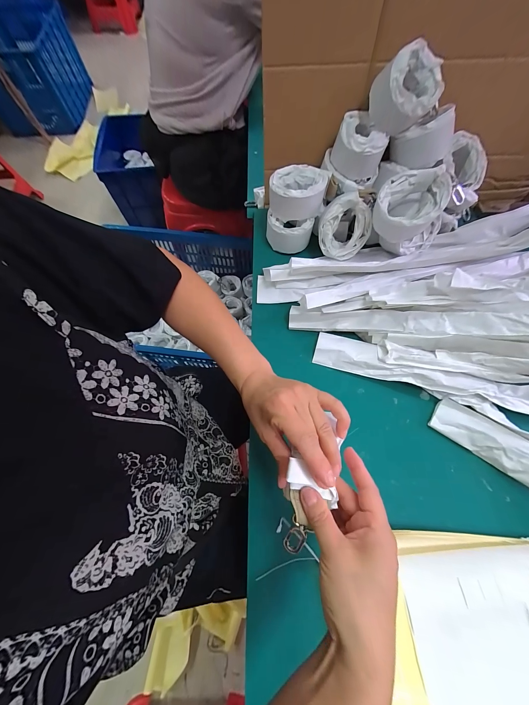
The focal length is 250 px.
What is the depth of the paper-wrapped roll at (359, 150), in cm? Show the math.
Edge pixels: (367, 112), (344, 176)
Real size ≈ 11.3 cm
Apparent size = √((367 - 344)² + (176 - 112)²) = 68 px
Distance from the camera = focal length · real size / apparent size = 250 · 11.3 / 68 = 41.5 cm
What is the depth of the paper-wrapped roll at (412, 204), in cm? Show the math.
Edge pixels: (374, 203), (448, 203)
Real size ≈ 11.4 cm
Apparent size = 448 - 374 = 74 px
Distance from the camera = focal length · real size / apparent size = 250 · 11.4 / 74 = 38.5 cm
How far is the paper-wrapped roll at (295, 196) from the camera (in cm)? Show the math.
Edge pixels: (269, 193), (325, 193)
Real size ≈ 9.9 cm
Apparent size = 325 - 269 = 56 px
Distance from the camera = focal length · real size / apparent size = 250 · 9.9 / 56 = 44.2 cm
